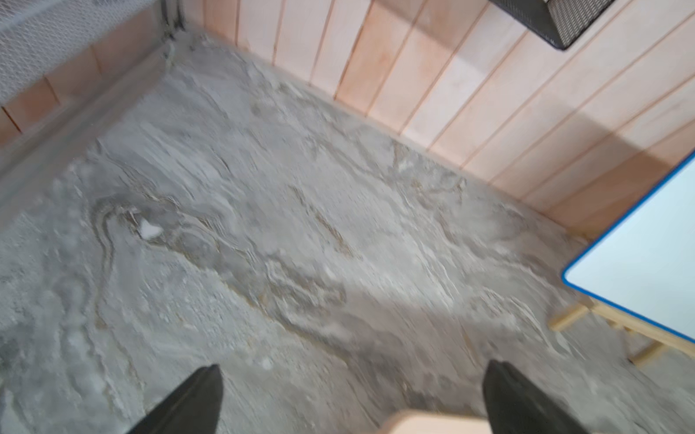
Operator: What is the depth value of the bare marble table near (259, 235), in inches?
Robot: Depth: 13.8 in.
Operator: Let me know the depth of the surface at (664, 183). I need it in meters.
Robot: Its depth is about 0.302 m.
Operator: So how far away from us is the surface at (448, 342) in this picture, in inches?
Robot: That's 14.8 in.
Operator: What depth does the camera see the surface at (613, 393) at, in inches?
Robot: About 17.4 in from the camera.
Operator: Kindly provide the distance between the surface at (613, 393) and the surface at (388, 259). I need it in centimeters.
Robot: roughly 40.1 cm
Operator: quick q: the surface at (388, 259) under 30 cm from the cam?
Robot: No
